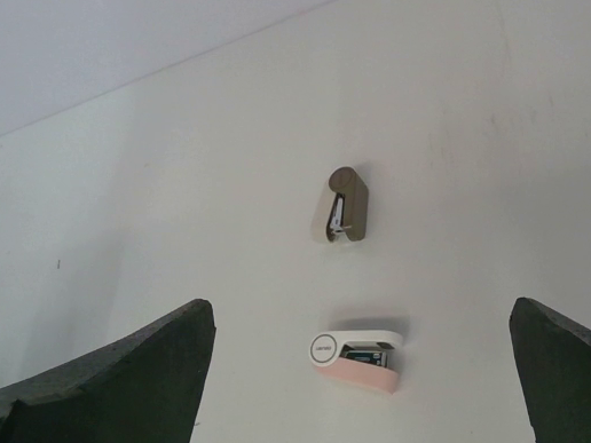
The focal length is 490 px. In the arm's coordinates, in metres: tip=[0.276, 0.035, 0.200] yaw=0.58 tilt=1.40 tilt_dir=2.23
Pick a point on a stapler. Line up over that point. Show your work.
Stapler: at (345, 205)
Going straight down, the gripper lands at: (487, 413)
Error right in the image ≈ -0.090 m
Error up in the image ≈ 0.167 m
Image right, in the arm's axes = (cos(yaw), sin(yaw)) = (cos(0.58), sin(0.58)) = (0.836, 0.548)
Image up, in the arm's axes = (-sin(yaw), cos(yaw)) = (-0.548, 0.836)
Move = error right × image right + error up × image up = -0.090 × (0.836, 0.548) + 0.167 × (-0.548, 0.836) = (-0.167, 0.090) m
Goal = tip + move = (0.276, 0.035) + (-0.167, 0.090) = (0.109, 0.125) m
Distance to move = √((-0.167)² + 0.090²) = 0.190 m
Lined up before moving (within 0.02 m)? 0.190 ≥ 0.02, so no
